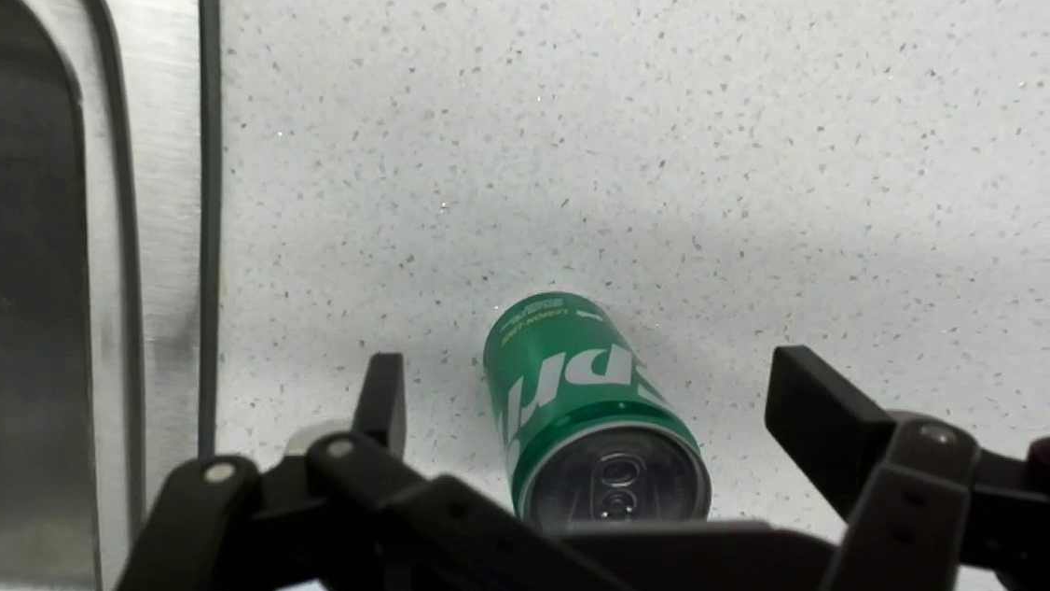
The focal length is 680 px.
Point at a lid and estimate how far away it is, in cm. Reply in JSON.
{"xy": [625, 474], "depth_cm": 18.9}
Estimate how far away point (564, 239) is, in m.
0.266
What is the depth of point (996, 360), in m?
0.296
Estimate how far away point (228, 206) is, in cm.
25.1
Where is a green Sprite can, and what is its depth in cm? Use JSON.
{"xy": [600, 446], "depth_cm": 18.5}
